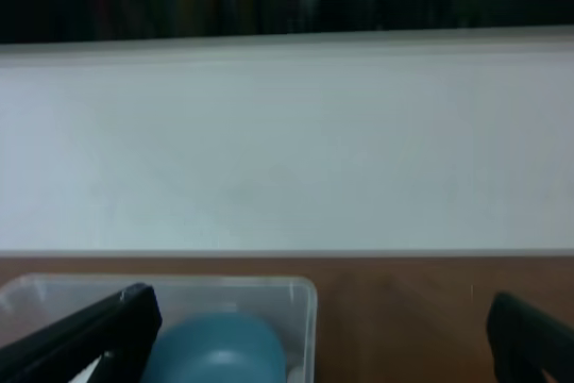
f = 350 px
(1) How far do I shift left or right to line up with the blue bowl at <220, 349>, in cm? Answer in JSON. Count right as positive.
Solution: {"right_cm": -12.4}
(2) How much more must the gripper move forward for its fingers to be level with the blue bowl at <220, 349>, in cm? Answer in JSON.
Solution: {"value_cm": 23.8}
